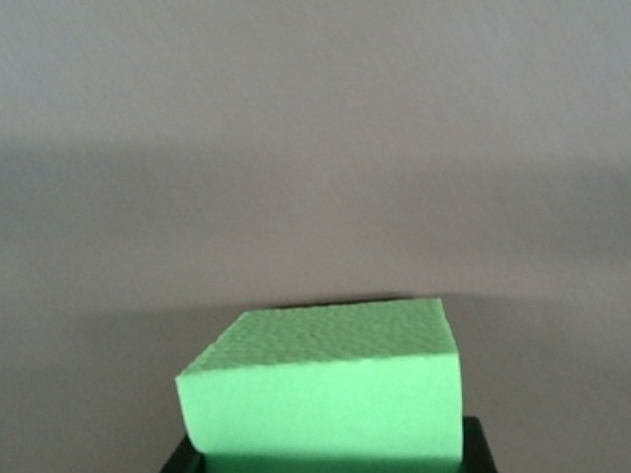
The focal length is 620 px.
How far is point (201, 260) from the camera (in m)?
0.19
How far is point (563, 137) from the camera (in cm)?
19.2
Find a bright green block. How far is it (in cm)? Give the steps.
Pixel: (321, 413)
Edge pixels: (208, 466), (461, 449)
Span in pixels = √((461 − 208)² + (466 − 449)²) = 254 px
True span ≈ 5.3 cm
Depth = focal length × true span / span in pixels = 620 × 5.3 / 254 = 12.9 cm
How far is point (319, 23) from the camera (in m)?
0.18
